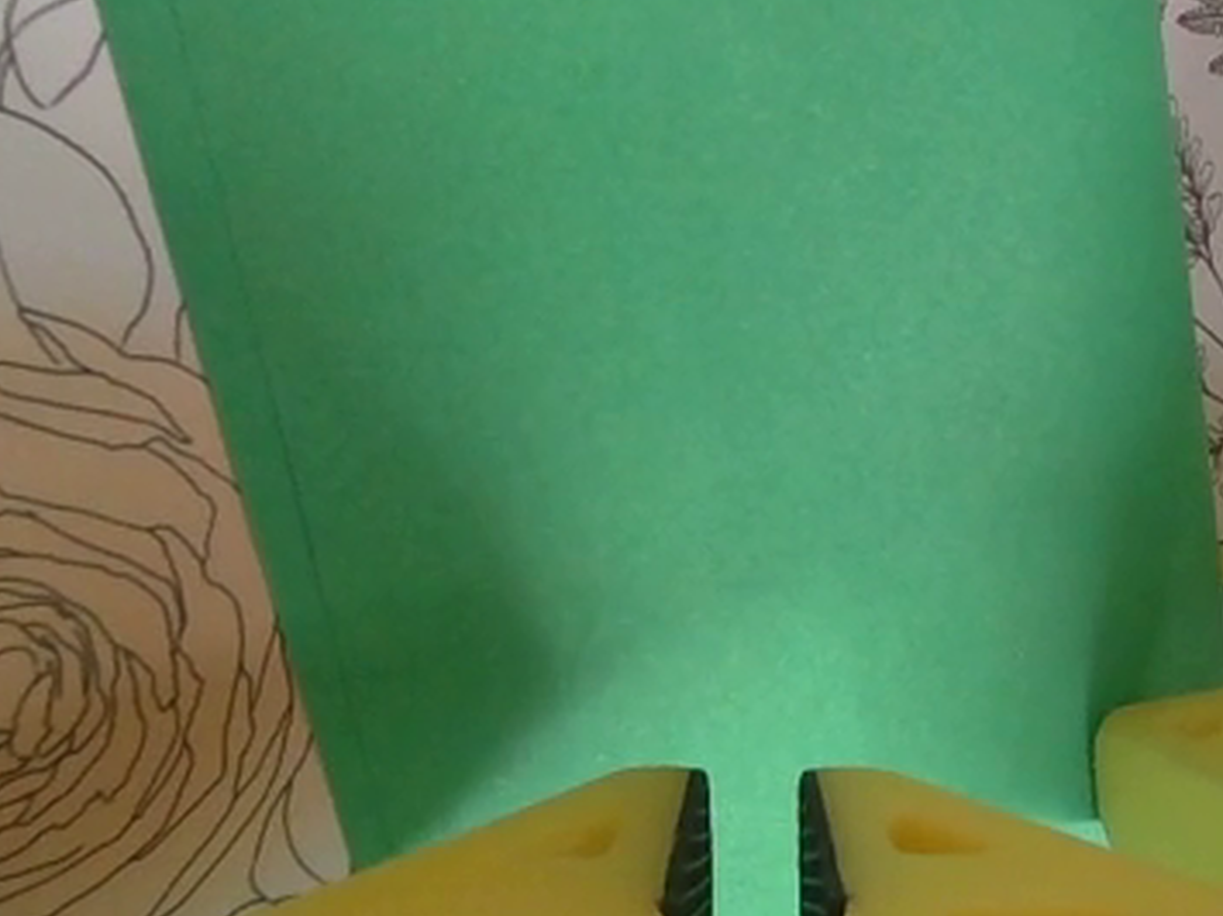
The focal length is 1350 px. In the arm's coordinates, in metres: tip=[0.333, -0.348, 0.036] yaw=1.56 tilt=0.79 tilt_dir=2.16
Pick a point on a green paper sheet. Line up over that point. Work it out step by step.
Green paper sheet: pixel (656, 139)
Where the gripper would land: (607, 752)
Offset right in the picture ≈ 0.004 m
Offset up in the picture ≈ 0.049 m
Picture right, in the arm's axes = (cos(yaw), sin(yaw)) = (cos(1.56), sin(1.56)) = (0.011, 1.000)
Picture up, in the arm's axes = (-sin(yaw), cos(yaw)) = (-1.000, 0.011)
Move = offset right · picture right + offset up · picture up = 0.004 · (0.011, 1.000) + 0.049 · (-1.000, 0.011) = (-0.049, 0.005) m
Target = tip + move = (0.333, -0.348) + (-0.049, 0.005) = (0.284, -0.343) m
Length of the move = √((-0.049)² + 0.005²) = 0.049 m
Lined up before moving (within 0.02 m)? 0.049 ≥ 0.02, so no
